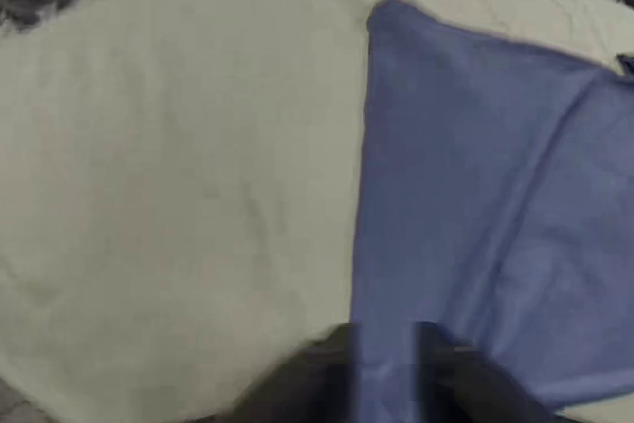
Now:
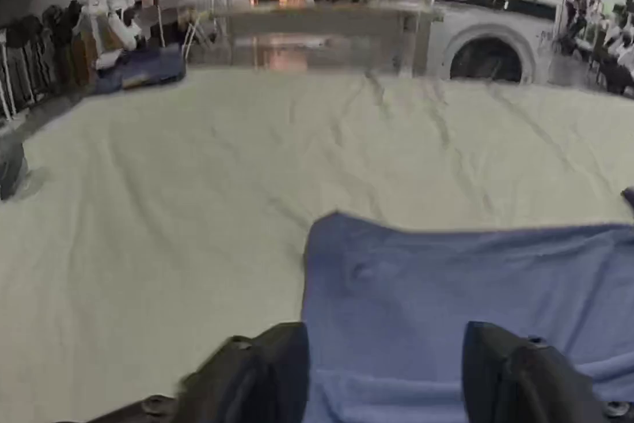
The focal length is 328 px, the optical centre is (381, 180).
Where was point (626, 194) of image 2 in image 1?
[620, 57]
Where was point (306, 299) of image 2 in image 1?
[372, 51]
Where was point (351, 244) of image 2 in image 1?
[404, 18]
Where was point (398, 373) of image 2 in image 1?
[442, 93]
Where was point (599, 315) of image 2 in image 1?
[589, 109]
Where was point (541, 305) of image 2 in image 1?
[545, 86]
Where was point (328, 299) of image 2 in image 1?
[388, 47]
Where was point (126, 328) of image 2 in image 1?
[213, 59]
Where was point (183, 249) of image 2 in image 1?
[262, 14]
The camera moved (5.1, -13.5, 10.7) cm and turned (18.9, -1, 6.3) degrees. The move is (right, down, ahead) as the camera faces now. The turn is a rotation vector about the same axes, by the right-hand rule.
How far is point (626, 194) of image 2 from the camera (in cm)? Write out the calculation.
In image 1: (620, 57)
Lens distortion: too large to triangulate
Depth ~ 43.0 cm
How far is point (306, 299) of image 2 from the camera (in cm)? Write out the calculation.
In image 1: (372, 51)
Lens distortion: too large to triangulate
Depth ~ 27.4 cm
